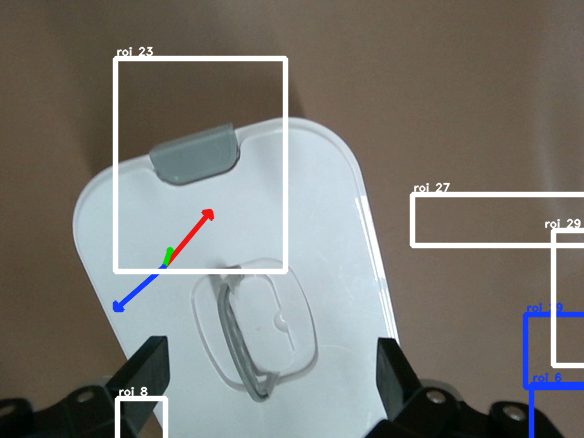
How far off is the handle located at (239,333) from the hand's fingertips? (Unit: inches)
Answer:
5.6 in
